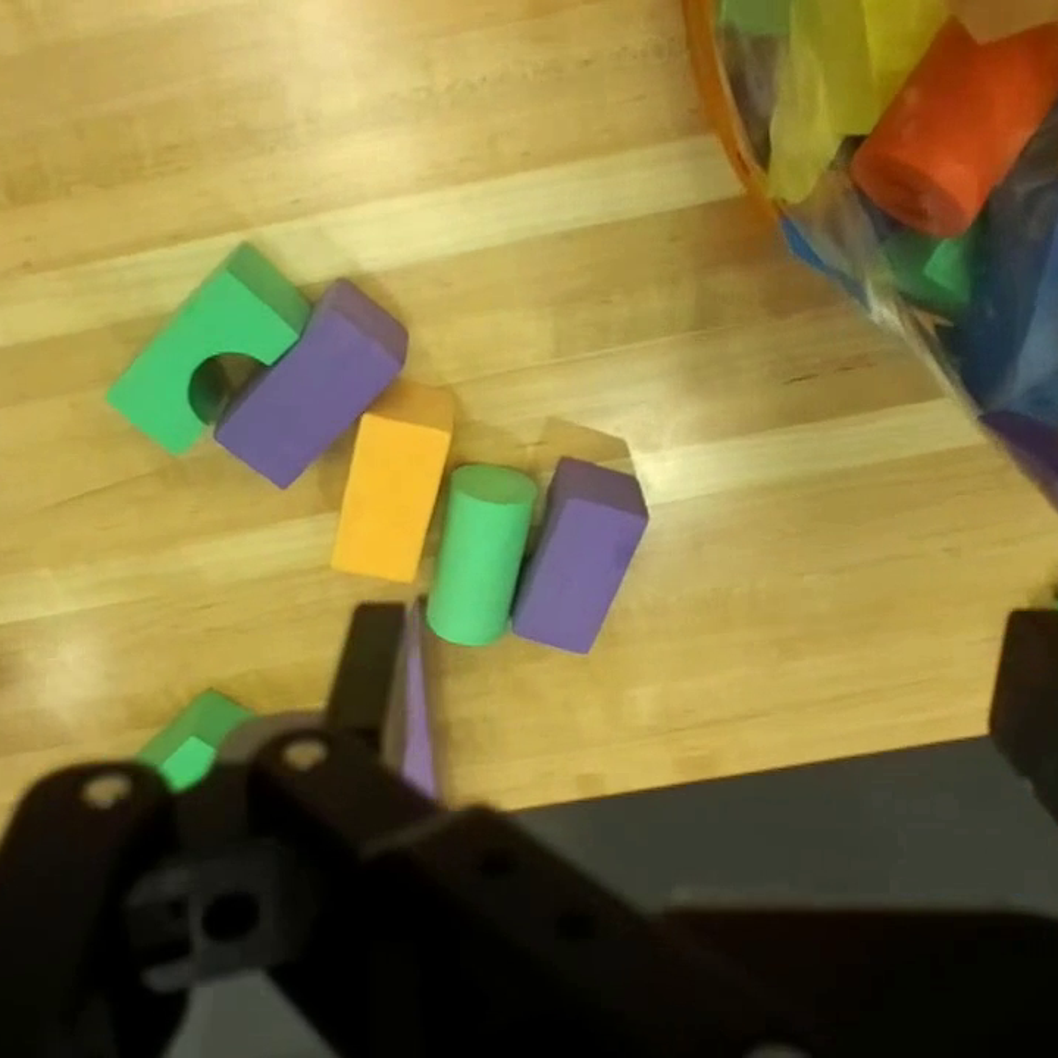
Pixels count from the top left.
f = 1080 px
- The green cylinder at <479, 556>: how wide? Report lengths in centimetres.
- 3.6 centimetres
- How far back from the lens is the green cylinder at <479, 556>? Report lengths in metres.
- 0.455 metres
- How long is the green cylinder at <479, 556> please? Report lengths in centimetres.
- 8.1 centimetres
